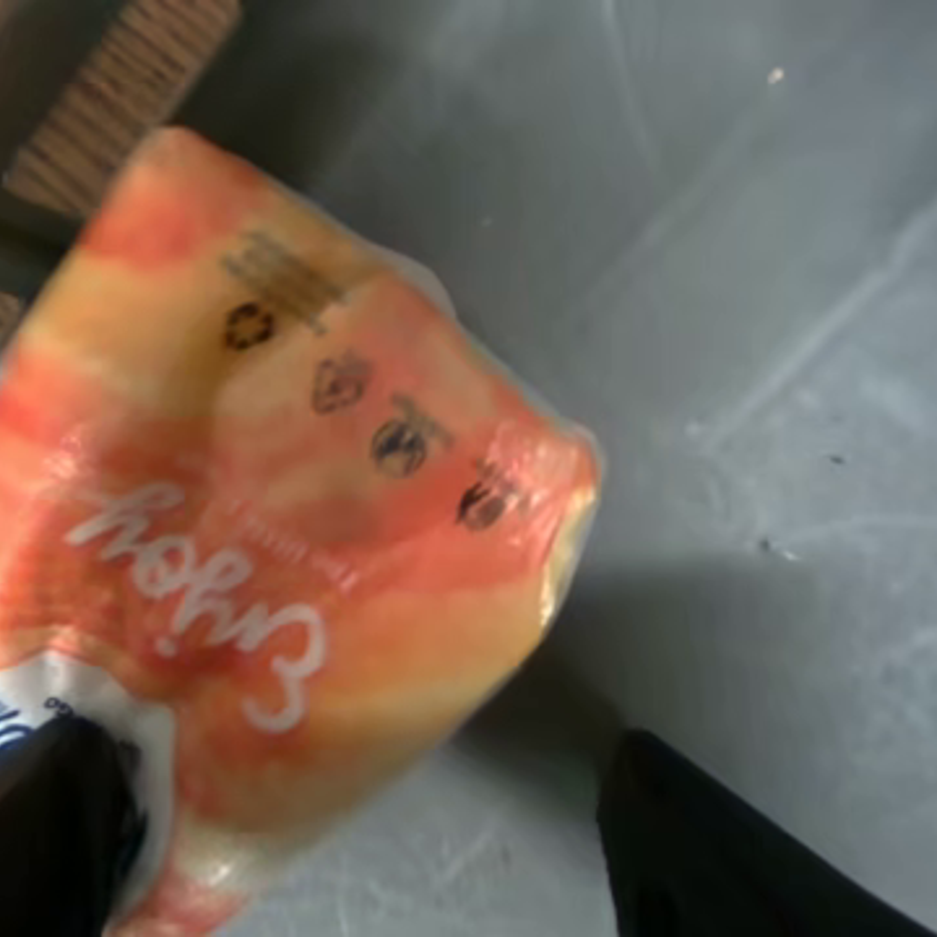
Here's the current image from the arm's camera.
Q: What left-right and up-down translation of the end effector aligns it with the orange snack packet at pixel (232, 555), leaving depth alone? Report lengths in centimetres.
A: 1.0 centimeters left, then 3.0 centimeters up
